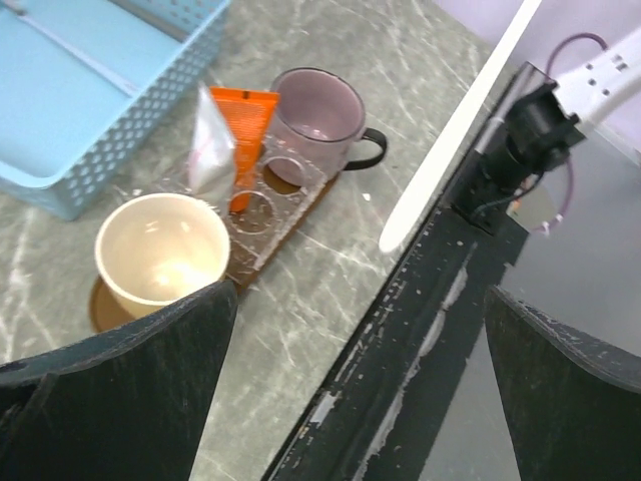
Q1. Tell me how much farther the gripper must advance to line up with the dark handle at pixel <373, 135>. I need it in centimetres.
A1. 26.6 centimetres

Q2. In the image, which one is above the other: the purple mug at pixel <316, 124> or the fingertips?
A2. the purple mug at pixel <316, 124>

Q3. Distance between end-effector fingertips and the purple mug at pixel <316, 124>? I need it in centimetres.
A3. 36.4 centimetres

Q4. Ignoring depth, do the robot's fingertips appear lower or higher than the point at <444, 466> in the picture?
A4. higher

